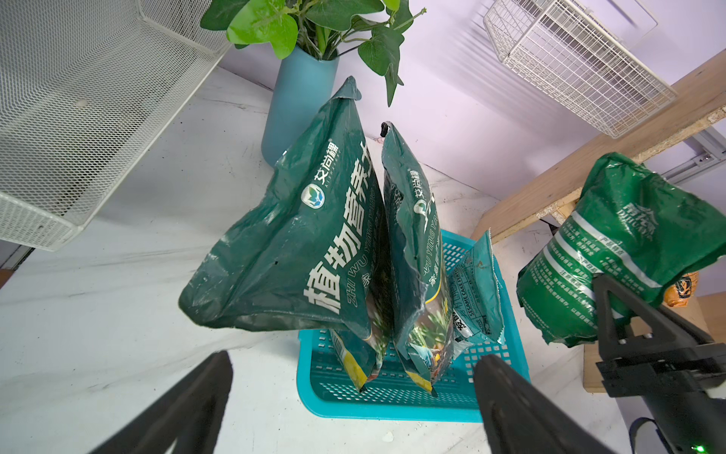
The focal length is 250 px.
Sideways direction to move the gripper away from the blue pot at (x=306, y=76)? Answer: right
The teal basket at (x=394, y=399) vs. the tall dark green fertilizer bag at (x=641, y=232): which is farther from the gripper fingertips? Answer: tall dark green fertilizer bag
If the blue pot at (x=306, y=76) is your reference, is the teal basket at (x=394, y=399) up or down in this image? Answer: down
